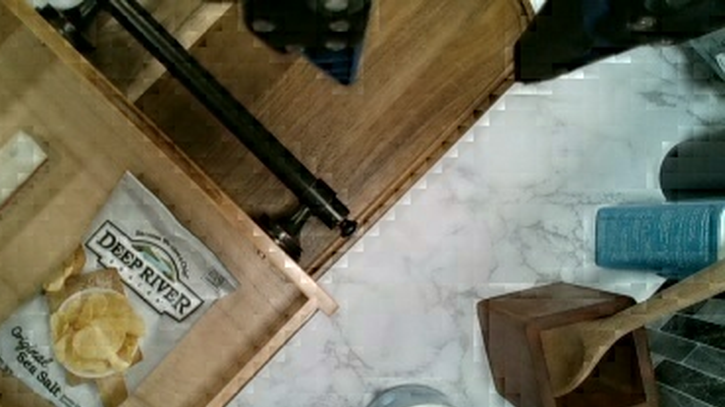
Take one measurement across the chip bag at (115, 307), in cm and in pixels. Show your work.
True span ≈ 16.7 cm
Opposite edges: (42, 395), (183, 228)
Apparent span = √((183 - 42)² + (395 - 228)²) = 219 px
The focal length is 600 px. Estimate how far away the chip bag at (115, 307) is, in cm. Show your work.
Distance = focal length × true span / apparent span = 600 × 16.7 / 219 = 45.8 cm
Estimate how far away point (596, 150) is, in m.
0.560
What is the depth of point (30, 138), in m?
0.487
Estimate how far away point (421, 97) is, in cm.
53.5
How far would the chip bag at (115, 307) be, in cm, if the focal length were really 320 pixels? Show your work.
Distance = focal length × true span / apparent span = 320 × 16.7 / 219 = 24.4 cm
